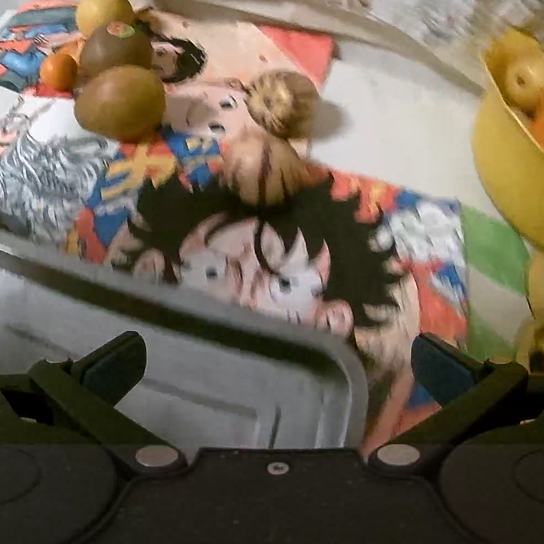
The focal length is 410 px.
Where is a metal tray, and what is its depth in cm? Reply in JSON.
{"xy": [232, 376], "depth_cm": 21.7}
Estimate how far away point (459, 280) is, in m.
0.26
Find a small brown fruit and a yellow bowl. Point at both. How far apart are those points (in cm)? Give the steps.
Small brown fruit: pixel (262, 170), depth: about 24.7 cm
Yellow bowl: pixel (532, 190), depth: about 24.9 cm
Offset across the image: about 18.8 cm
Depth offset = 24.9 - 24.7 = 0.2 cm
Total distance = sqrt(offset across the image^2 + depth offset^2) = sqrt(18.8^2 + 0.2^2) = 18.8 cm
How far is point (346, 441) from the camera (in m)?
0.20
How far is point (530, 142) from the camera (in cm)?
22.2
